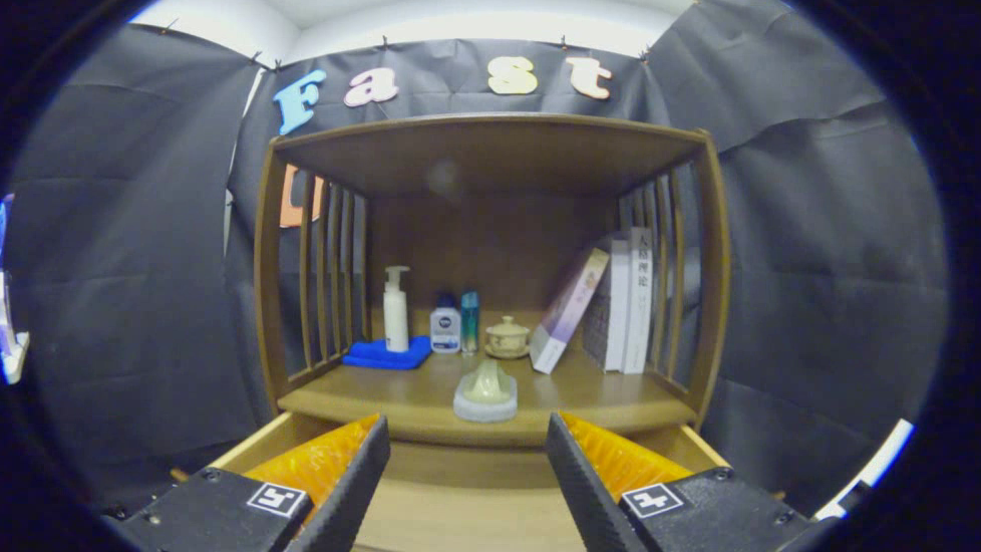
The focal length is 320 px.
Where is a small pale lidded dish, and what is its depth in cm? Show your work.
Position in the image: (485, 391)
Edges: (454, 391), (517, 391)
Span in the image = 517 - 454 = 63 px
Physical span: about 7.2 cm
Distance from the camera = focal length * physical span / span in the image = 320 * 7.2 / 63 = 36.6 cm
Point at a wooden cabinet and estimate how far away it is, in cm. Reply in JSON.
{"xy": [489, 141], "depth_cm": 36.0}
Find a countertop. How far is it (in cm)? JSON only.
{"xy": [422, 393], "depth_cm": 41.9}
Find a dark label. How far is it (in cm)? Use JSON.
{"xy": [445, 329], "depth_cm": 62.5}
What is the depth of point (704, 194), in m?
0.293
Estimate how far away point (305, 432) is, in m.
0.347
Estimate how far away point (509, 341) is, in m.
0.575
